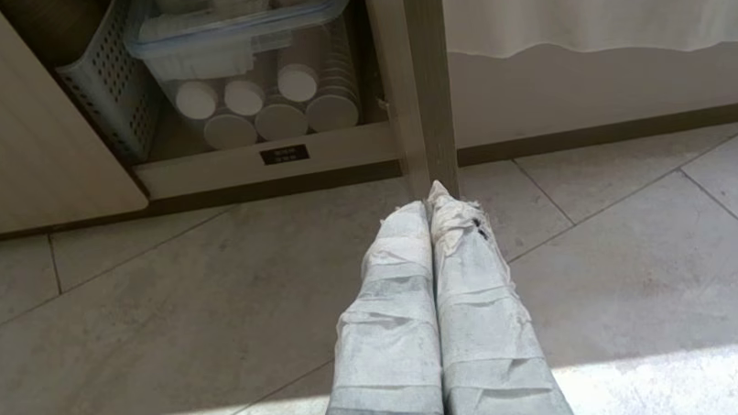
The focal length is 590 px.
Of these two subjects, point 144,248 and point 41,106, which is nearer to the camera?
point 41,106

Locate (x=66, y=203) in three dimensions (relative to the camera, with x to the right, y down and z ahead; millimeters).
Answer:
(-472, -5, 930)

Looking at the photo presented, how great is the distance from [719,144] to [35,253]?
1121 millimetres

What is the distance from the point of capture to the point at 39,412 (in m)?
0.82

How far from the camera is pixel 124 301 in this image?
90.8 cm

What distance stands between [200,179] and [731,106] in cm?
81.8

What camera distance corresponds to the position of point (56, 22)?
32.68 inches

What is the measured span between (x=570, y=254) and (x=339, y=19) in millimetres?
448

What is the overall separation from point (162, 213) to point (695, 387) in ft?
2.73

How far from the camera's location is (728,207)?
82.4 cm

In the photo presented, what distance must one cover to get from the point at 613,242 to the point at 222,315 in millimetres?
571

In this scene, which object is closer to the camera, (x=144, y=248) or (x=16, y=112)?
(x=16, y=112)

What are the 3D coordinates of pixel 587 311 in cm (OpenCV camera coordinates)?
(29.0, 13.8, 76.9)

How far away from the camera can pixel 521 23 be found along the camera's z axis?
717mm

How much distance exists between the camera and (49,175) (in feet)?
2.88

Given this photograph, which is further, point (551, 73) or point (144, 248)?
point (144, 248)

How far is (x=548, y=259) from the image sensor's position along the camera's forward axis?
2.713 feet

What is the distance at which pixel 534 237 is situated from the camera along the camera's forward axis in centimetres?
85.4

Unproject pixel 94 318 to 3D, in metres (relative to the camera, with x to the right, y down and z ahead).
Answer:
(-0.420, 0.170, 0.900)

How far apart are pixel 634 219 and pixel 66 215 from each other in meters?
0.88

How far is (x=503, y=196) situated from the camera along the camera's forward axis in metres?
0.91
